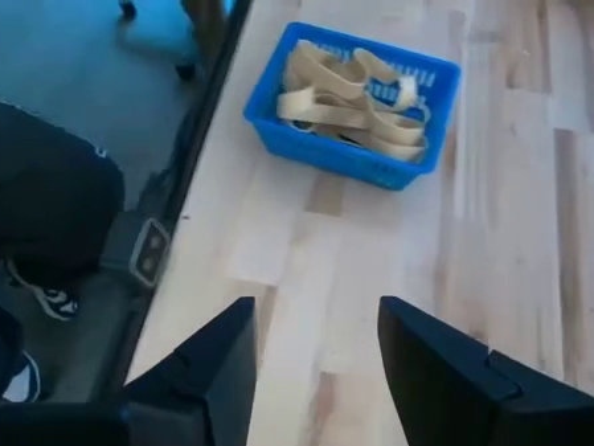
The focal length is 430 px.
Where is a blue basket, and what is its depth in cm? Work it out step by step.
Pixel: (351, 160)
Endpoints: (259, 82), (445, 132)
Size in the image = √((445 - 259)² + (132 - 82)²) = 193 px
Actual size ≈ 15.4 cm
Depth = focal length · actual size / size in the image = 430 · 15.4 / 193 = 34.3 cm
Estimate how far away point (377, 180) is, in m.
0.364
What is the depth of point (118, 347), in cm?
32.4
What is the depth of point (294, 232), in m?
0.361
